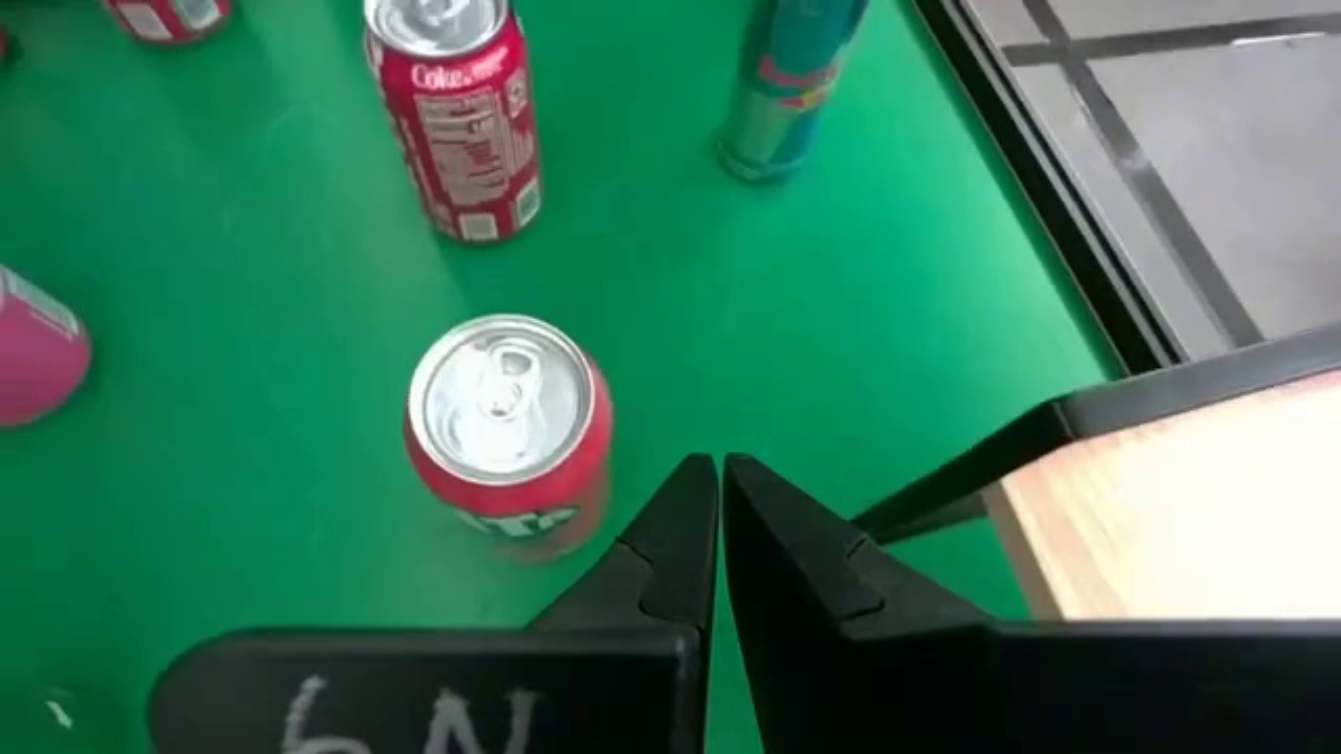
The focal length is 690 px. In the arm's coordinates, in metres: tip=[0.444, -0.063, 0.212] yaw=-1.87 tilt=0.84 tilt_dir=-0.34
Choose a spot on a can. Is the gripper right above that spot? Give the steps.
Can: at (449, 63)
Spot straight below the gripper: (670, 637)
Gap right in the picture ≈ -0.090 m
Gap up in the picture ≈ 0.190 m
Picture right, in the arm's axes = (cos(yaw), sin(yaw)) = (cos(-1.87), sin(-1.87)) = (-0.295, -0.956)
Picture up, in the arm's axes = (-sin(yaw), cos(yaw)) = (0.956, -0.295)
Move = gap right × picture right + gap up × picture up = -0.090 × (-0.295, -0.956) + 0.190 × (0.956, -0.295) = (0.208, 0.030) m
New position = tip + move = (0.444, -0.063) + (0.208, 0.030) = (0.652, -0.033) m
Distance to move = √(0.208² + 0.030²) = 0.210 m
Lined up (within 0.02 m)? 0.210 ≥ 0.02, so no
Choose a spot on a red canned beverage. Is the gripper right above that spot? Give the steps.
Red canned beverage: at (510, 411)
Spot straight below the gripper: (670, 637)
Gap right in the picture ≈ -0.054 m
Gap up in the picture ≈ 0.048 m
Picture right, in the arm's axes = (cos(yaw), sin(yaw)) = (cos(-1.87), sin(-1.87)) = (-0.295, -0.956)
Picture up, in the arm's axes = (-sin(yaw), cos(yaw)) = (0.956, -0.295)
Move = gap right × picture right + gap up × picture up = -0.054 × (-0.295, -0.956) + 0.048 × (0.956, -0.295) = (0.062, 0.037) m
New position = tip + move = (0.444, -0.063) + (0.062, 0.037) = (0.506, -0.026) m
Distance to move = √(0.062² + 0.037²) = 0.072 m
Lined up (within 0.02 m)? 0.072 ≥ 0.02, so no
